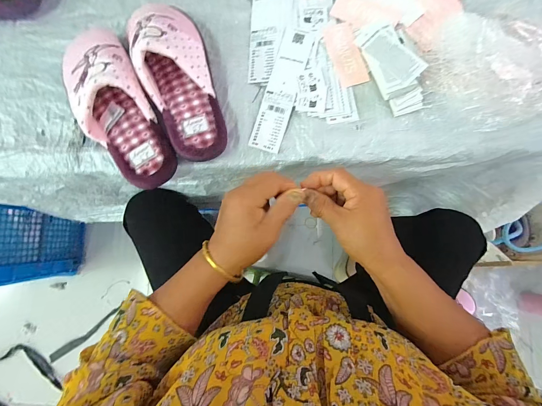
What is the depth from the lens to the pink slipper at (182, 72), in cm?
36.1
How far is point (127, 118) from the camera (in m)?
0.33
